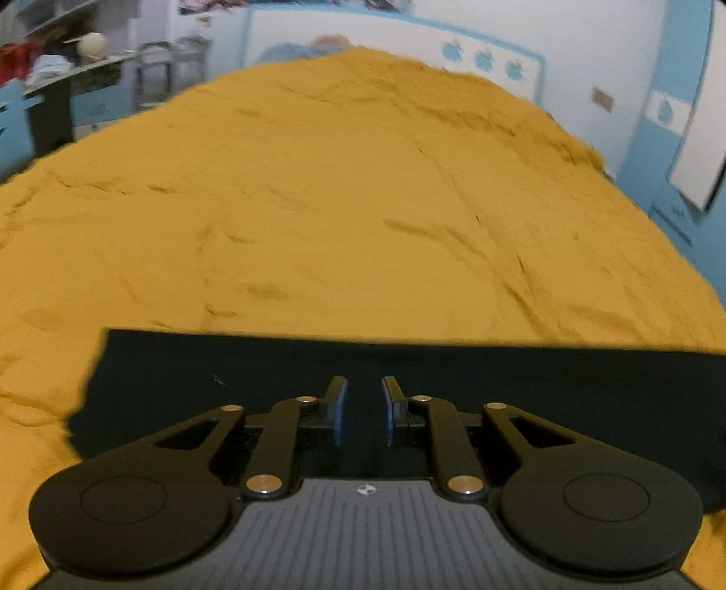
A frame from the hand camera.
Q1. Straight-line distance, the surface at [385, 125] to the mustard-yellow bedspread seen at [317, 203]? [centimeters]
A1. 54.4 cm

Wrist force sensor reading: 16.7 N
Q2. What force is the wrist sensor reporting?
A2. 16.7 N

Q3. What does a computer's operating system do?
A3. It manages the computer's hardware and lets other programs run.

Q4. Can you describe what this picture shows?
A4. A black two-fingered gripper is in front of a large yellow cover with a piece of black cloth lying on it, in a room with white and light blue furniture behind.

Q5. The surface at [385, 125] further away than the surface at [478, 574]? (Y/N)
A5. Y

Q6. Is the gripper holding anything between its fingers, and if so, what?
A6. No, nothing

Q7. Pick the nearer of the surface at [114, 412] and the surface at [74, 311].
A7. the surface at [114, 412]

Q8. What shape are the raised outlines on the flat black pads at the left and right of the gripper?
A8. The raised outlines look like ovals.

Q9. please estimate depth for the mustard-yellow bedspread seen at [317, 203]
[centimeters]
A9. 46.5 cm

